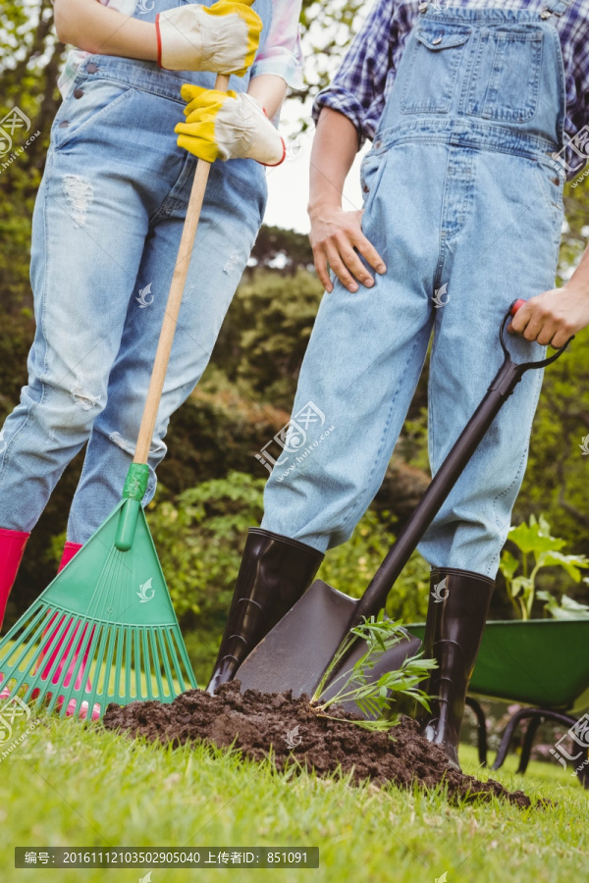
- camera depth of the yellow rubber glove at x=228, y=128: 2.2 m.
- distance from camera to the dug up dirt: 1.8 m.
- depth reading for the garden spade at x=343, y=612: 2.1 m.
- estimated depth of the black rubber boot at x=452, y=649: 2.1 m.
- viewer distance to the spot at pixel x=270, y=642: 2.0 m.
- the spot at pixel x=264, y=135 z-depth: 2.2 m.
